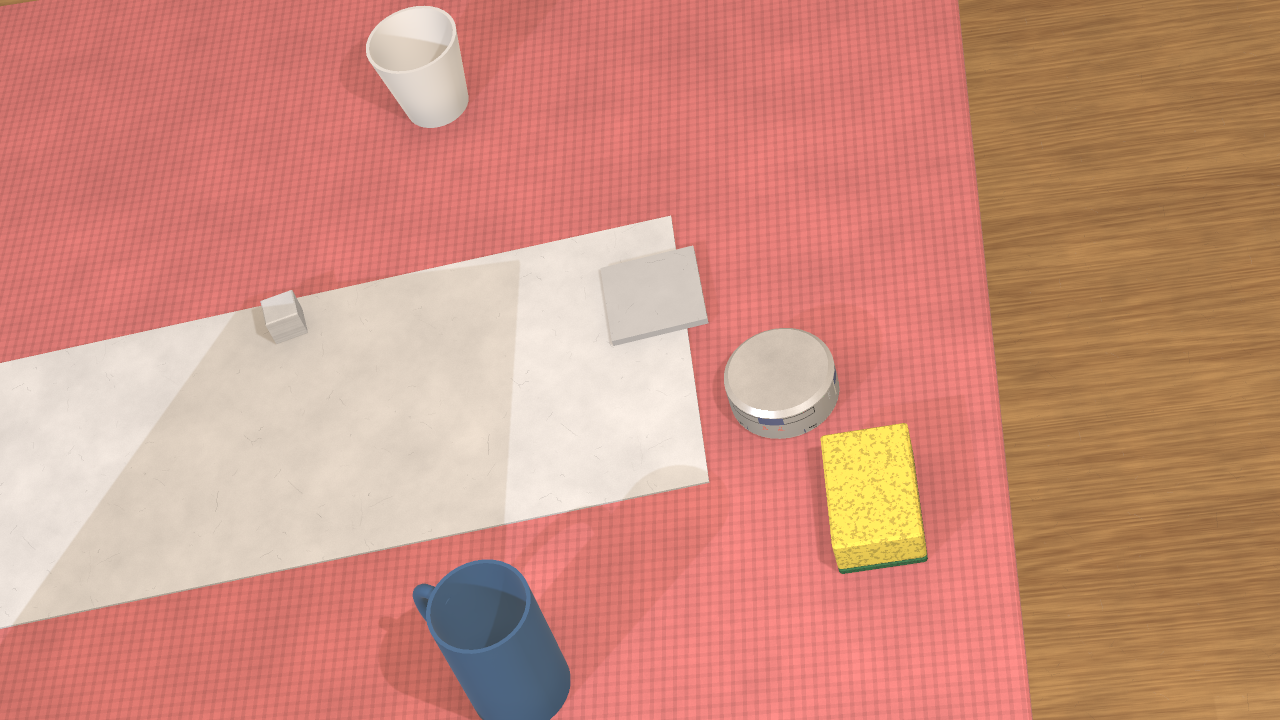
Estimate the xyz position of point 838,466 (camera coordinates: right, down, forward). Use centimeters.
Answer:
(14.4, 7.7, 159.5)

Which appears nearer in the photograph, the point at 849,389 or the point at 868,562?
the point at 868,562

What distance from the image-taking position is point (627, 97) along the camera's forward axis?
6.296 ft

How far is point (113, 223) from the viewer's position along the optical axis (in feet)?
6.441

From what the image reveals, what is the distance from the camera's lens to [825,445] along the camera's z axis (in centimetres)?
160.8

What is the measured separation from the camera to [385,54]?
193.3 cm

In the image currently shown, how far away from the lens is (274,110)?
2006mm

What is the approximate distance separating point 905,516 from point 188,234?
2.400 feet

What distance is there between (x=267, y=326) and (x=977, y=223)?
1.921 ft

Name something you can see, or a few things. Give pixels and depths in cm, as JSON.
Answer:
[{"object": "cup", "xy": [421, 64], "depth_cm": 196.3}, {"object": "cube", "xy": [284, 317], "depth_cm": 181.0}]

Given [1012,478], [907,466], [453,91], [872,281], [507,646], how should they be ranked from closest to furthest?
[507,646], [907,466], [872,281], [453,91], [1012,478]

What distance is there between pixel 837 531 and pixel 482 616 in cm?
26.0

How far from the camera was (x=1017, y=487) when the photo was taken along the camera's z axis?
7.560 ft

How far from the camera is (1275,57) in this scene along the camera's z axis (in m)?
2.581

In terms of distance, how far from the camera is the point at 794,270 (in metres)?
1.762

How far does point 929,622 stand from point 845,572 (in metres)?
0.074

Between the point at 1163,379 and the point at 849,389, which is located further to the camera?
the point at 1163,379

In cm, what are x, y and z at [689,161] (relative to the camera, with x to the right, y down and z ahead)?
(4.2, -16.8, 185.8)
